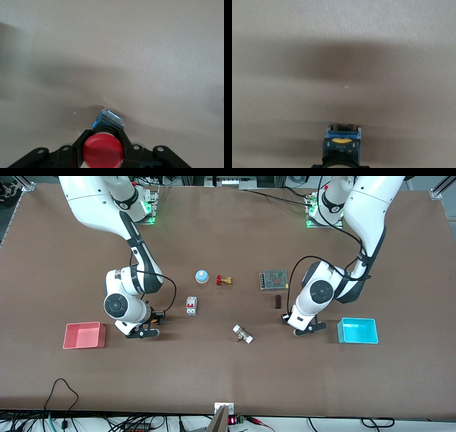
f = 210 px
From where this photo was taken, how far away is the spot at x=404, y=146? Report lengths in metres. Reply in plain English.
Estimated at 0.19 m.
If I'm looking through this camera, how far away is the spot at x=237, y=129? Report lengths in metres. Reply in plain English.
Approximately 0.20 m.
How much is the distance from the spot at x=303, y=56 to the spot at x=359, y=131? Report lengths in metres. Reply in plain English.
About 0.08 m apart.
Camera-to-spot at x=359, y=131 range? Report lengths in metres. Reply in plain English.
Depth: 0.18 m.
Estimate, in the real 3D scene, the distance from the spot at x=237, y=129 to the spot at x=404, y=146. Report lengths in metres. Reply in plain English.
I'd say 0.16 m.
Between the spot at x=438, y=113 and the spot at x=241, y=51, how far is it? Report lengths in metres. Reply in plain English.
Somewhere around 0.18 m.
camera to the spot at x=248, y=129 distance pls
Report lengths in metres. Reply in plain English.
I'd say 0.20 m.
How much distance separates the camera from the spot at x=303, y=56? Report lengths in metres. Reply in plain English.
Roughly 0.18 m from the viewpoint.
